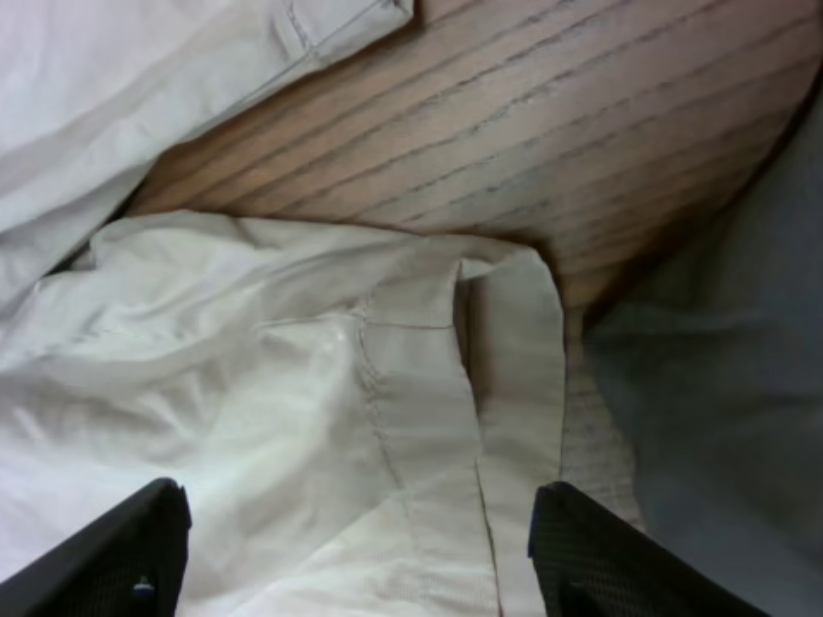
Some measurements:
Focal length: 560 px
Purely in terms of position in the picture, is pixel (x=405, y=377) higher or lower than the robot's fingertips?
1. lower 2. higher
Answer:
2
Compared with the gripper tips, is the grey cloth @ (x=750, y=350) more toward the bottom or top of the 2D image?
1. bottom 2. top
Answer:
2
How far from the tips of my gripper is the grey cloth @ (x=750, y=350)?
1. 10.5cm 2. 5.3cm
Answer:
1
